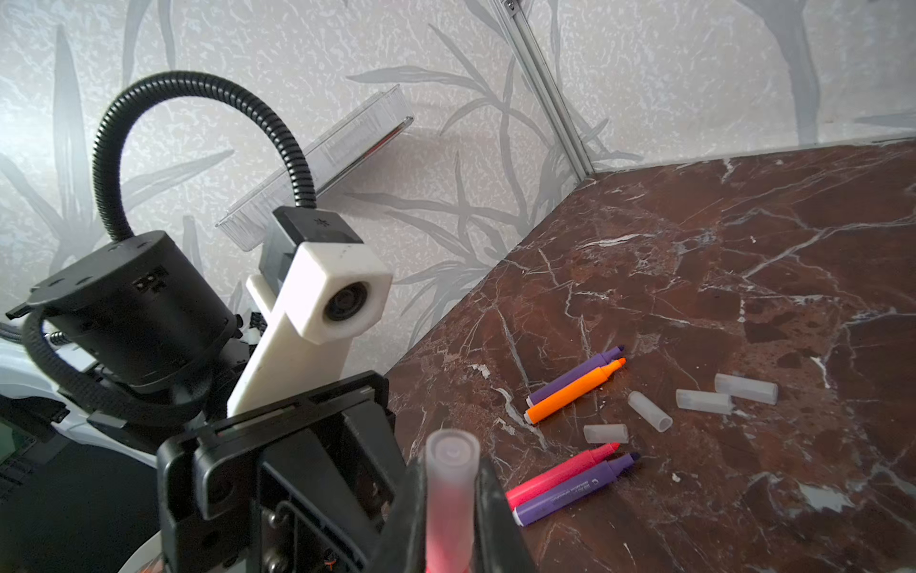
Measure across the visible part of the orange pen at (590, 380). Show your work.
Physical size ≈ 12.3 cm
Endpoints: (526, 419), (625, 360)
Apparent size = √((625 - 526)² + (419 - 360)²) = 115 px
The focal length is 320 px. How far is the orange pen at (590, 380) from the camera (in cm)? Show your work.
Distance from the camera = focal length · physical size / apparent size = 320 · 12.3 / 115 = 34.2 cm
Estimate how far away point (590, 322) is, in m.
0.425
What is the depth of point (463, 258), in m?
0.751
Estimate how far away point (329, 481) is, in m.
0.117
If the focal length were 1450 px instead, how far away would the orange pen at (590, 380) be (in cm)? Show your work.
Distance from the camera = focal length · physical size / apparent size = 1450 · 12.3 / 115 = 155.1 cm
